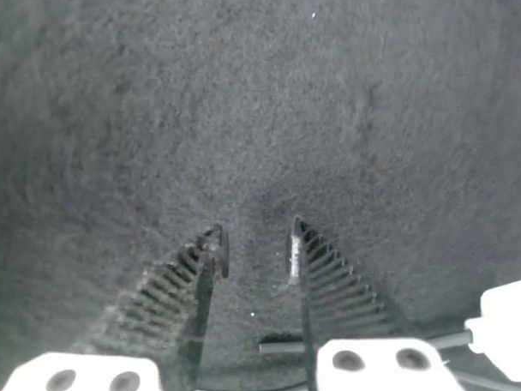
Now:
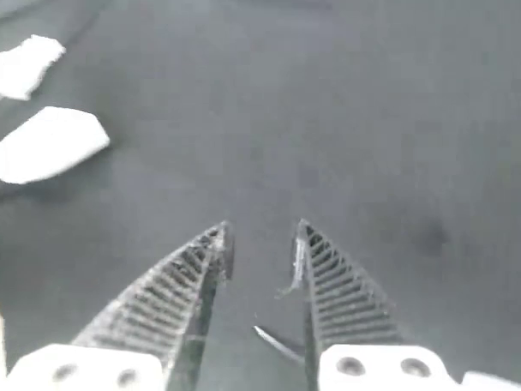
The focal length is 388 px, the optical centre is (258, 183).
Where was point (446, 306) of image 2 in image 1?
[414, 239]
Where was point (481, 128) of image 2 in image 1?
out of view
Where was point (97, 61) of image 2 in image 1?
out of view
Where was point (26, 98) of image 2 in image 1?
out of view
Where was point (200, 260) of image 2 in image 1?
on the gripper
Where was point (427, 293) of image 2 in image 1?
[374, 231]
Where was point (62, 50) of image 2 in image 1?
out of view
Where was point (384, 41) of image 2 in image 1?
out of view
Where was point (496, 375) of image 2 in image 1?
out of view
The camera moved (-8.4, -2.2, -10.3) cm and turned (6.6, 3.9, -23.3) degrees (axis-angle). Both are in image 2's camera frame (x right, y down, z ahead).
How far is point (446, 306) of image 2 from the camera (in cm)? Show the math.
Match in image 1: (414, 239)
Lens distortion: small
Without the rotation = (414, 239) rotated by (-6.6, -3.9, 23.3) degrees = (345, 336)
Disparity in x = 345 − 446 = -101 px
Pixels from centre = 345 − 258 = 87 px
Depth = (focal length × move right − pixels from centre × move ahead) / disparity = (388 × (-8.4) − 87 × (-10.3)) / (-101) = (-3259.2 − (-896.1)) / (-101) = -2363.1 / (-101) = 23.4 cm
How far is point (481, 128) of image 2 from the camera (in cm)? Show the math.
Match in image 1: out of view, so can't triangulate
Estimated depth ≈ 23.2 cm
